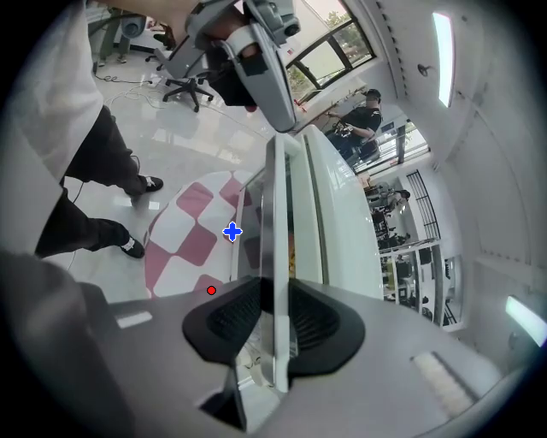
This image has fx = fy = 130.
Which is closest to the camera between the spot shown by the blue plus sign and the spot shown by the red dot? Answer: The spot shown by the red dot
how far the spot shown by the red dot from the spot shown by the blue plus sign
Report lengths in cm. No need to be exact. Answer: About 28 cm
